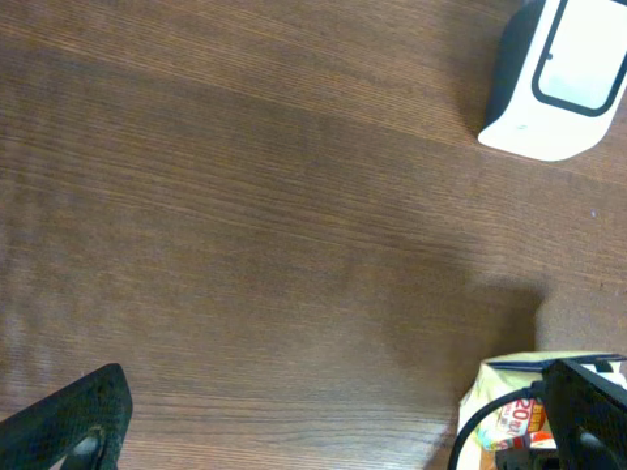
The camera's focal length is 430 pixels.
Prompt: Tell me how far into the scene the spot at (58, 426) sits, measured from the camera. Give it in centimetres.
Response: 7.4 cm, roughly.

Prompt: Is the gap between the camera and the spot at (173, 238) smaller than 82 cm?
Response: yes

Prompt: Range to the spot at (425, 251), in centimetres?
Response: It's 36.9 cm away.

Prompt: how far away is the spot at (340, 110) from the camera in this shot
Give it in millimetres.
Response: 358 mm from the camera.

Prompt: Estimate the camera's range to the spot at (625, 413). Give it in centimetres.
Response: It's 6.8 cm away.

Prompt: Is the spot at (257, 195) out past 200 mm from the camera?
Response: yes

